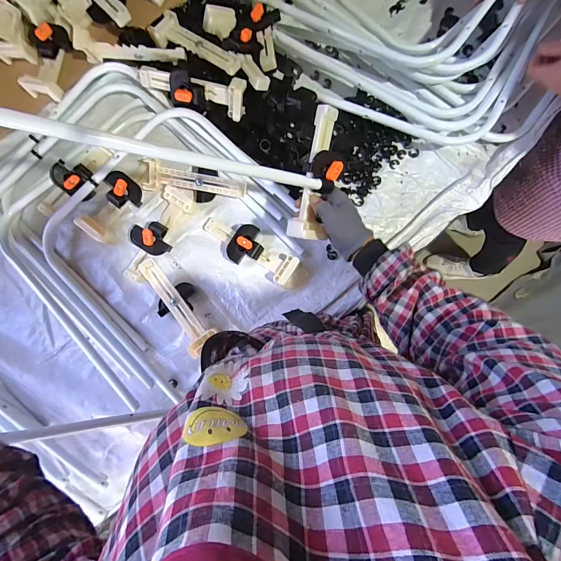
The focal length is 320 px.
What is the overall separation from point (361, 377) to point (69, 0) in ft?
2.952

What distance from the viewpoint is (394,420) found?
0.581 feet

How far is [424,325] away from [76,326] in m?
0.597

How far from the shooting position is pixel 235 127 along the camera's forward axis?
63.5cm

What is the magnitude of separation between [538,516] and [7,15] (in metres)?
1.004

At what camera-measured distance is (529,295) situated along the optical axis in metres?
1.324

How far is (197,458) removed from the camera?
16.5 centimetres

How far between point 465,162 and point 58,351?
89.7cm

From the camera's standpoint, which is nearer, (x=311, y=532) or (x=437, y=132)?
(x=311, y=532)

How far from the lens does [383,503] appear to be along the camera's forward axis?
13.8 cm

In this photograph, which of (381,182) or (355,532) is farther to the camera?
(381,182)

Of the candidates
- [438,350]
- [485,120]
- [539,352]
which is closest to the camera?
[539,352]

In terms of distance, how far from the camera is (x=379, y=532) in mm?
132

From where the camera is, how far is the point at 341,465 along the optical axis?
0.516ft

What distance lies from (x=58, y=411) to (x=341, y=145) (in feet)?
2.466

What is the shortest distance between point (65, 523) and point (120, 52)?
766mm

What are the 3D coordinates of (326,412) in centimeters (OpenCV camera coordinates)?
(2.7, 7.7, 18.4)

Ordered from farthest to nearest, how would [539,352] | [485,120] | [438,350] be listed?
[485,120]
[438,350]
[539,352]

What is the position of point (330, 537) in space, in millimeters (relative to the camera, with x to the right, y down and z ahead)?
(22, 113, 139)

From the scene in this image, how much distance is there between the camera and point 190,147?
0.659 meters

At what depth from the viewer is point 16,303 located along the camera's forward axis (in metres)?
0.637

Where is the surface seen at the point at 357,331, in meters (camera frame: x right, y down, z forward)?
(0.117, 0.078, 0.481)

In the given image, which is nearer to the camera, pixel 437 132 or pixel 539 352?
pixel 539 352
